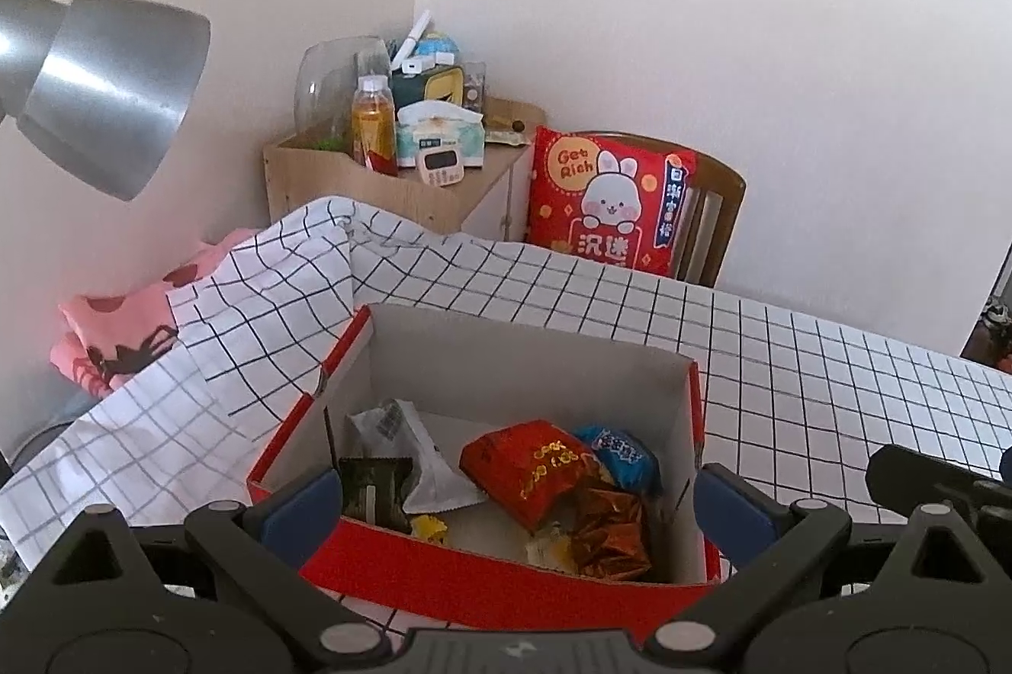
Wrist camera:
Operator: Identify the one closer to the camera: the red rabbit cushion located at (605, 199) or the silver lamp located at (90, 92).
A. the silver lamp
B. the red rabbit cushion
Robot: A. the silver lamp
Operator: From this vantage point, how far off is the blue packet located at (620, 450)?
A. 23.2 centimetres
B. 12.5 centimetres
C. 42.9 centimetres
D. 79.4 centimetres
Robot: C. 42.9 centimetres
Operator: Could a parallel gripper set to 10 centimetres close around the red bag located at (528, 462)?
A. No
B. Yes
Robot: B. Yes
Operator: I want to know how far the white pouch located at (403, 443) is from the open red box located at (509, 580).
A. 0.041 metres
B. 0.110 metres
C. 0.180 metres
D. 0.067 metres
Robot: C. 0.180 metres
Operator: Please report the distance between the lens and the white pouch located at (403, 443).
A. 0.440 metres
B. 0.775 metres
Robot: A. 0.440 metres
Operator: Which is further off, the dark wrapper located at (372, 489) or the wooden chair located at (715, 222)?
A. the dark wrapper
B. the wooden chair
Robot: B. the wooden chair
